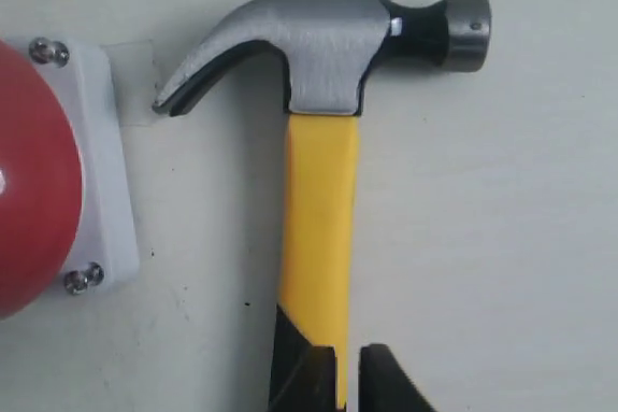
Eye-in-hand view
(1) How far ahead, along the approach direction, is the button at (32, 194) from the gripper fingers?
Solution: approximately 1.7 inches
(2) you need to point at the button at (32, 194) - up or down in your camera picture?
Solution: up
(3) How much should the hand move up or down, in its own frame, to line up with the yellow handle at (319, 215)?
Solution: up by 0.7 inches
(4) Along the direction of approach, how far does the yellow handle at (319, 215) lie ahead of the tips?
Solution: approximately 2.7 inches
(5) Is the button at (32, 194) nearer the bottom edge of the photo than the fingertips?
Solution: no
